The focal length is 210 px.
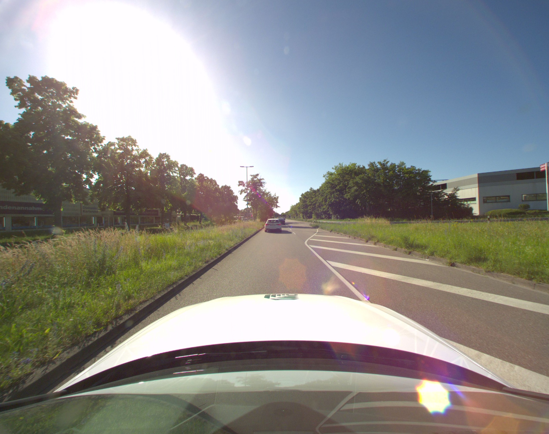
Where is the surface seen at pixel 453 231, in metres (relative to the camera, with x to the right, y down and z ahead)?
(10.02, 0.89, 11.77)

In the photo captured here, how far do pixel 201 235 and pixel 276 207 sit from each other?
60.8 m

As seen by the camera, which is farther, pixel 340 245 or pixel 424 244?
pixel 340 245

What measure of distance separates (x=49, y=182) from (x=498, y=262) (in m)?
31.3

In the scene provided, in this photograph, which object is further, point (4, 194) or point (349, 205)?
point (349, 205)

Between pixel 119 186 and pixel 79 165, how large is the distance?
9101 millimetres

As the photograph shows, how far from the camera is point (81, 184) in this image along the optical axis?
853 inches

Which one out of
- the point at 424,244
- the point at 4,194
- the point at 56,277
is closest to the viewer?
the point at 56,277

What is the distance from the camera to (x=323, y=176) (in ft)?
226

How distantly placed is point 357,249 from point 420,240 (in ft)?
8.65

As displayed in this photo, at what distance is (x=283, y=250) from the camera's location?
961 cm

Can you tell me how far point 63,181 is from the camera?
2063 cm

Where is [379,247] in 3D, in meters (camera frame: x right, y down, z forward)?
(4.85, 1.52, 9.87)

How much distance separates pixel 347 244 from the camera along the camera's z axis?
11.2m

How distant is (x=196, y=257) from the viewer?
6.77 meters

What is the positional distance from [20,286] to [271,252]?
691cm

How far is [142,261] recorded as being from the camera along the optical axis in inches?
214

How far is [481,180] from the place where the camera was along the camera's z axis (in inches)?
1473

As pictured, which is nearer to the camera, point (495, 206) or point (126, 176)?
point (126, 176)

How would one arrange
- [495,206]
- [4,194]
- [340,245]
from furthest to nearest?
[495,206] > [4,194] > [340,245]

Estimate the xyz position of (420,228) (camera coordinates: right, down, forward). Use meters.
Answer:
(10.32, 0.89, 14.96)

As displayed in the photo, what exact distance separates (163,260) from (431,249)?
899 centimetres

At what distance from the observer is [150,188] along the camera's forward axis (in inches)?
1291
